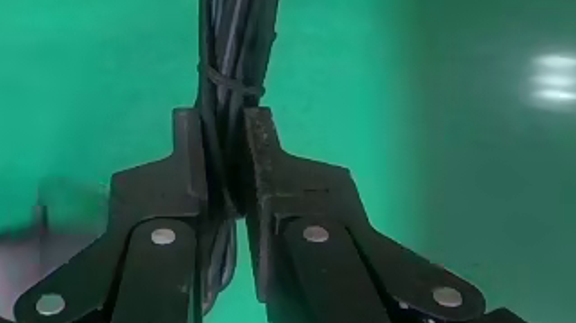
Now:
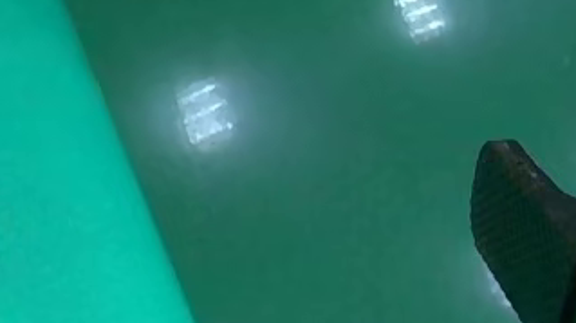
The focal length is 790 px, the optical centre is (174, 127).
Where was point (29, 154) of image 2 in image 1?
[338, 125]
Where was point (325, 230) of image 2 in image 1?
[564, 292]
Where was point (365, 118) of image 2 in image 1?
out of view
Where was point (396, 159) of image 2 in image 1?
out of view
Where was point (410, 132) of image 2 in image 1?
out of view
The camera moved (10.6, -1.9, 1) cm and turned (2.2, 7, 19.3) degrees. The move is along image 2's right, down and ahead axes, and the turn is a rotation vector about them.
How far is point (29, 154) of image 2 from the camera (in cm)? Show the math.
Same point in image 1: (338, 125)
Lens distortion: small
Corrected for the turn = (338, 125) rotated by (-2.2, -7, -19.3) degrees = (236, 117)
Shift in x = 236 − 29 = 207 px
Pixels from centre = 236 − 174 = 62 px
Depth = (focal length × move right − pixels from centre × move ahead) / shift = (790 × 10.6 − 62 × 1) / 207 = (8374 − 62) / 207 = 8312 / 207 = 40.2 cm
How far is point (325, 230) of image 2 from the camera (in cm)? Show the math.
Same point in image 1: (564, 292)
Lens distortion: small
Corrected for the turn = (564, 292) rotated by (-2.2, -7, -19.3) degrees = (489, 197)
Shift in x = 489 − 325 = 164 px
Pixels from centre = 489 − 174 = 315 px
Depth = (focal length × move right − pixels from centre × move ahead) / shift = (790 × 10.6 − 315 × 1) / 164 = (8374 − 315) / 164 = 8059 / 164 = 49.1 cm
